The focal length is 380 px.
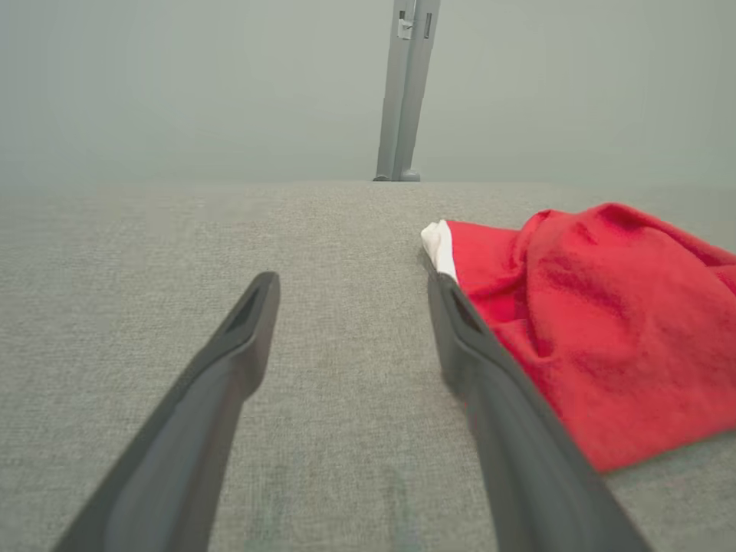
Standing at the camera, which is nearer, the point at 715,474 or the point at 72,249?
the point at 715,474

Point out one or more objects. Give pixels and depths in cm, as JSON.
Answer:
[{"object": "garment", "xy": [626, 330], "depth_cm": 16.2}]

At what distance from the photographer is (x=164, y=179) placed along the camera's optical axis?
0.628 metres

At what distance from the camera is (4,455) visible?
143mm

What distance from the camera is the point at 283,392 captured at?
181 mm

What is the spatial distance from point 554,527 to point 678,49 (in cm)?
90.0

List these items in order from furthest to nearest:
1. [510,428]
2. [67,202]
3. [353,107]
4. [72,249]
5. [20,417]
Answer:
[353,107] → [67,202] → [72,249] → [20,417] → [510,428]

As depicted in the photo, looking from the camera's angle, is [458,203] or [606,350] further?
[458,203]

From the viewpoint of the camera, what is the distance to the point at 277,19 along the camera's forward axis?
20.26 inches

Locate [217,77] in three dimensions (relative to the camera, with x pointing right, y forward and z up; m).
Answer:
(-0.231, 0.546, 0.305)

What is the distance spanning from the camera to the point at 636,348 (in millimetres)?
157

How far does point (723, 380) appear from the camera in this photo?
15.7 centimetres

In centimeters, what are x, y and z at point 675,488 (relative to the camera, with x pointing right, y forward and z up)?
(13.5, 16.9, -9.4)

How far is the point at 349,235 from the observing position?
29.1 cm

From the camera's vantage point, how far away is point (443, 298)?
0.095 m

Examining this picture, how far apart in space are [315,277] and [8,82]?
2.050ft

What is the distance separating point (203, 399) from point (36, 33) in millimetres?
692

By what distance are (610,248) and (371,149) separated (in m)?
0.541
